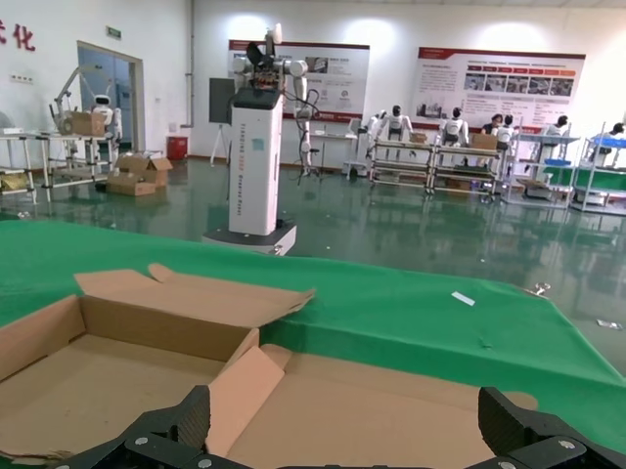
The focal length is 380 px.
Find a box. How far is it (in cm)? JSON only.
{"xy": [88, 124], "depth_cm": 464.5}
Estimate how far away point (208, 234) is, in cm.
263.7
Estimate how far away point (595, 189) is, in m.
5.156
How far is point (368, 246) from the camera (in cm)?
343.4
